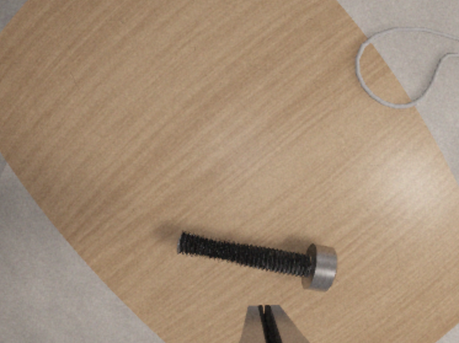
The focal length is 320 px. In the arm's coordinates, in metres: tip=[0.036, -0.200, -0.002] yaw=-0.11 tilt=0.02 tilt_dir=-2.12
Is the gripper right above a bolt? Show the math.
Bolt: at (271, 259)
Going straight down, the gripper lands at: (253, 233)
Error right in the image ≈ 0.010 m
Error up in the image ≈ -0.010 m
Image right, in the arm's axes = (cos(yaw), sin(yaw)) = (cos(-0.11), sin(-0.11)) = (0.994, -0.110)
Image up, in the arm's axes = (-sin(yaw), cos(yaw)) = (0.110, 0.994)
Move = error right * image right + error up * image up = 0.010 * (0.994, -0.110) + (-0.010) * (0.110, 0.994) = (0.009, -0.011) m
New position = tip + move = (0.036, -0.200) + (0.009, -0.011) = (0.045, -0.211) m
Distance to move = sqrt(0.009^2 + (-0.011)^2) = 0.014 m
Lined up (within 0.02 m)? 0.014 < 0.02, so yes
